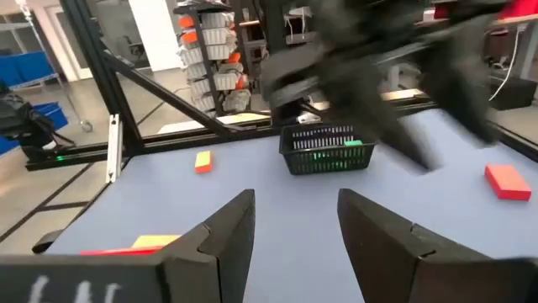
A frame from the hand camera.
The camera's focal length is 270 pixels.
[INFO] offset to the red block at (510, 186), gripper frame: right by 0.285 m, down by 0.099 m, forward by 0.200 m
